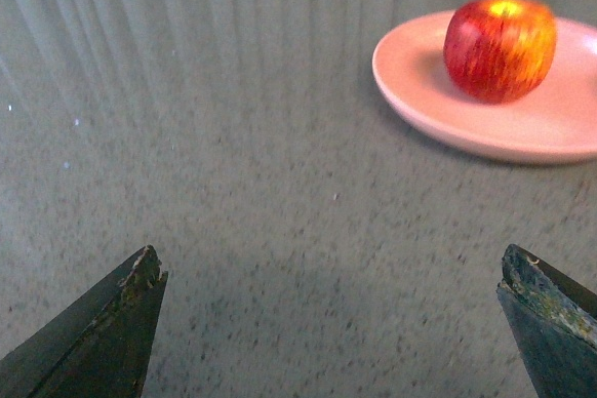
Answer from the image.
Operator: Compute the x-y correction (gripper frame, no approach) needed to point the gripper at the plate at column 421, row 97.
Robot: right: 94 millimetres, then down: 42 millimetres
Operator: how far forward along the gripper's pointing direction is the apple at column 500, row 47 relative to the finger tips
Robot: 187 millimetres
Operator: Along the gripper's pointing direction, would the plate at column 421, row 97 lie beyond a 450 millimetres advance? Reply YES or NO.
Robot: NO
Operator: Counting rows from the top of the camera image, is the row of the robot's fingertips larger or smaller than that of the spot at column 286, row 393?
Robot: smaller
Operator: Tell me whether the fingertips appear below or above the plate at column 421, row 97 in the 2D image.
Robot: below
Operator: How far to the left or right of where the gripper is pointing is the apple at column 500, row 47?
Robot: right: 129 millimetres
